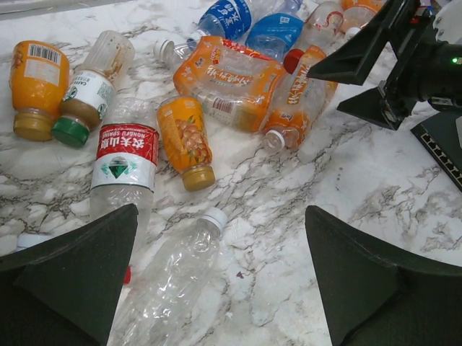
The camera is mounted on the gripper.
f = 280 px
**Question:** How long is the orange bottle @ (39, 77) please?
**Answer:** Estimated 4.9 inches.

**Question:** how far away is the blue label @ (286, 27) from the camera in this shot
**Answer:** 18.6 inches from the camera.

